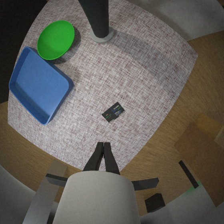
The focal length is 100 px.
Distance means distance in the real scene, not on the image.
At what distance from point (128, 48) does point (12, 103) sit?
67.0 cm

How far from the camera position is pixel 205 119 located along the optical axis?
1.061 meters

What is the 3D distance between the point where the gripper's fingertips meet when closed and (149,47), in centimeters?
38.9

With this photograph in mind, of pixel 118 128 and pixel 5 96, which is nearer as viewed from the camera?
pixel 118 128

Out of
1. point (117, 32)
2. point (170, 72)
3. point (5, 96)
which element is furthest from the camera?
point (5, 96)

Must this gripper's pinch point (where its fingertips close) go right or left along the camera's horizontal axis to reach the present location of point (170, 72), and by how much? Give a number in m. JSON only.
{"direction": "right", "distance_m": 0.260}

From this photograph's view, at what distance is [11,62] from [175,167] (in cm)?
283.0

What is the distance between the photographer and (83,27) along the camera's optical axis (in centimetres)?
29.6

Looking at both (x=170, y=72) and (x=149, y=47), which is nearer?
(x=149, y=47)

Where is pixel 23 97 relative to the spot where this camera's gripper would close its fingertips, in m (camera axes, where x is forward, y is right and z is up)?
(0.214, -0.434, 0.128)

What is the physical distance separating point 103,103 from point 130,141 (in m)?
0.223

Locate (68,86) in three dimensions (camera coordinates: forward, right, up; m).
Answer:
(0.332, -0.153, 0.090)

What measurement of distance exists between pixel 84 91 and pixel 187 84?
1.346 metres

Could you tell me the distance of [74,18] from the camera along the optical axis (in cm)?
27.7

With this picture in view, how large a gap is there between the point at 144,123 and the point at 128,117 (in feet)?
0.257

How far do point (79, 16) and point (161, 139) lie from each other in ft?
5.154

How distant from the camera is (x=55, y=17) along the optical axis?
0.857ft

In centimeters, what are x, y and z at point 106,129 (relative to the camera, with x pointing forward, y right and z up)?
(44.0, -2.4, -7.4)

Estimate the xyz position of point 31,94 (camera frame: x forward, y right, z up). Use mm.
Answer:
(376, -390, 84)

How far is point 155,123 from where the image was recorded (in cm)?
43.5

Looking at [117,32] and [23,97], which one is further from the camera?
[23,97]

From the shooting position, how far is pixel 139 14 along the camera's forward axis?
27.5cm

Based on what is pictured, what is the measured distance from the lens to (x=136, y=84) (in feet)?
1.242

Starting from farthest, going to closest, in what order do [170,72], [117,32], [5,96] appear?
[5,96]
[170,72]
[117,32]

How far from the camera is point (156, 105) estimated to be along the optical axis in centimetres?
40.7

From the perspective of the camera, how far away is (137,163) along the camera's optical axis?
1475 mm
